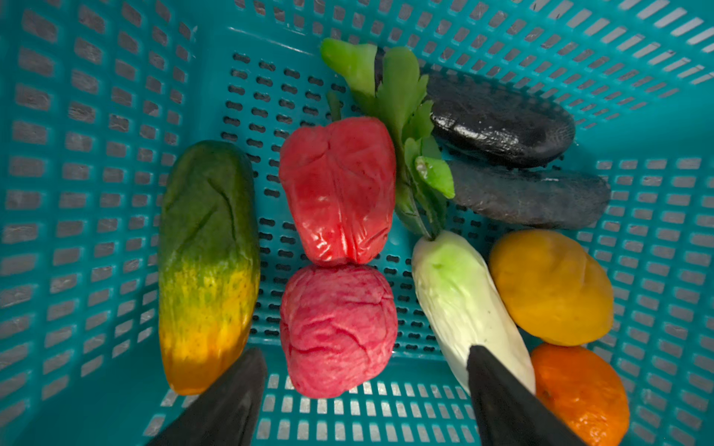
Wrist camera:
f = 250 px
### For someone standing across from the camera and looking straight back at it, is the green-yellow papaya to the right or left of the yellow fruit at (551, 282)? Format: JSON
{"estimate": "right"}

### Judged from the camera's view, is the sentence 'the yellow fruit at (551, 282) is not on the gripper's right' true or false? Format: JSON
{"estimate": "false"}

### Suppose the green-yellow papaya and the dark eggplant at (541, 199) switched positions. On which side of the green-yellow papaya would the dark eggplant then be, right or left? Format: JSON
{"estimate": "left"}

### If you slide a sheet of paper down over the printed photo from its top edge, which of the yellow fruit at (551, 282) or the dark eggplant gets hidden first? Format: JSON
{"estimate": "the dark eggplant"}

### Which side edge of the image, left or right, would the dark eggplant reach first if pushed sideways along the shortest route out? Format: JSON
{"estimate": "right"}

### Trimming the image upward from its lower edge, which of the dark eggplant or the yellow fruit at (551, 282) is the first to be trimmed off? Format: JSON
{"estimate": "the yellow fruit"}

